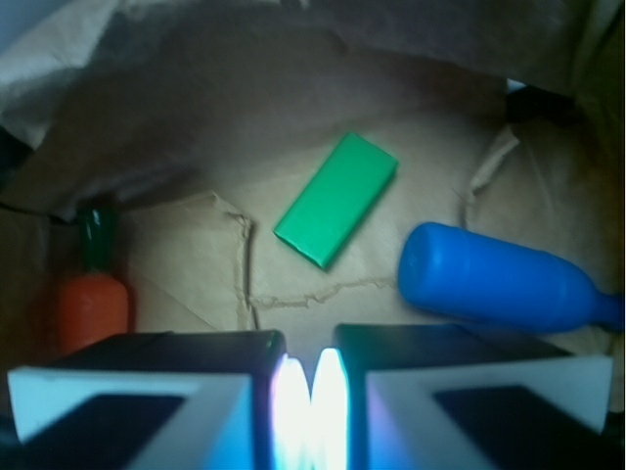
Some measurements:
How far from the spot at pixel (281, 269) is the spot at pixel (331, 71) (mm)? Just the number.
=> 91
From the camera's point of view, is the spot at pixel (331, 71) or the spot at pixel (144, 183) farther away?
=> spot at pixel (144, 183)
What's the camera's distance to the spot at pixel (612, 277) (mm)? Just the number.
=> 138
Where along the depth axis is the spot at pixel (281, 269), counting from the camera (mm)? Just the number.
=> 155
